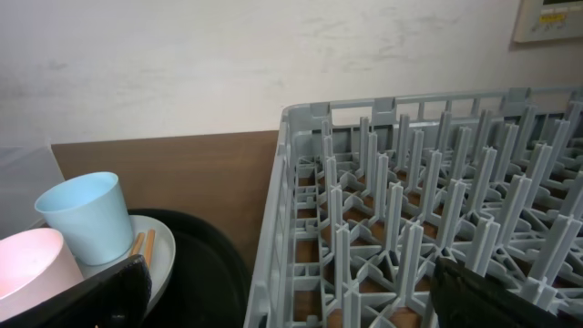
distance from the rack @ 410,227 to the surface at 465,239?
0.13m

I need to know which is nearer the camera, the surface at 414,128 or the surface at 35,138.
the surface at 414,128

Which is closer to the camera if you compare the surface at 479,86 and the rack @ 410,227?
the rack @ 410,227

Estimate how far the surface at 274,131 lies from the surface at 186,210 in the physical scene.
0.27m

What is the depth value of the surface at 503,243?
0.28m

What's the camera's distance to the surface at 274,131?
0.63m

What's the range from the camera to the surface at 465,239?
0.30m

Guess how far the surface at 186,210 is from the lens.
0.42m

